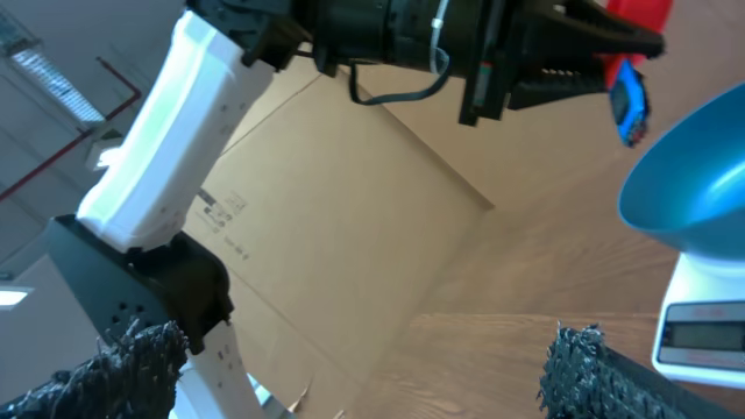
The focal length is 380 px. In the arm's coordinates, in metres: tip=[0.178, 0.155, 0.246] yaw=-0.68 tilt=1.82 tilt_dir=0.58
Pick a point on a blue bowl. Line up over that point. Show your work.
Blue bowl: at (681, 201)
Where the gripper would land: below the image
Error right in the image ≈ 0.219 m
Error up in the image ≈ 0.267 m
Image right, in the arm's axes = (cos(yaw), sin(yaw)) = (cos(-0.68), sin(-0.68)) = (0.778, -0.629)
Image up, in the arm's axes = (-sin(yaw), cos(yaw)) = (0.629, 0.778)
Move = error right × image right + error up × image up = 0.219 × (0.778, -0.629) + 0.267 × (0.629, 0.778) = (0.338, 0.070) m
Target = tip + move = (0.178, 0.155) + (0.338, 0.070) = (0.516, 0.225) m
Distance to move = √(0.338² + 0.070²) = 0.345 m
Already lined up (within 0.02 m)? 0.345 ≥ 0.02, so no
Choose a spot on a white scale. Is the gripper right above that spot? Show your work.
White scale: at (700, 339)
Where the gripper would land: below the image
Error right in the image ≈ 0.111 m
Error up in the image ≈ 0.198 m
Image right, in the arm's axes = (cos(yaw), sin(yaw)) = (cos(-0.68), sin(-0.68)) = (0.778, -0.629)
Image up, in the arm's axes = (-sin(yaw), cos(yaw)) = (0.629, 0.778)
Move = error right × image right + error up × image up = 0.111 × (0.778, -0.629) + 0.198 × (0.629, 0.778) = (0.211, 0.084) m
Target = tip + move = (0.178, 0.155) + (0.211, 0.084) = (0.389, 0.239) m
Distance to move = √(0.211² + 0.084²) = 0.227 m
Lined up (within 0.02 m)? 0.227 ≥ 0.02, so no
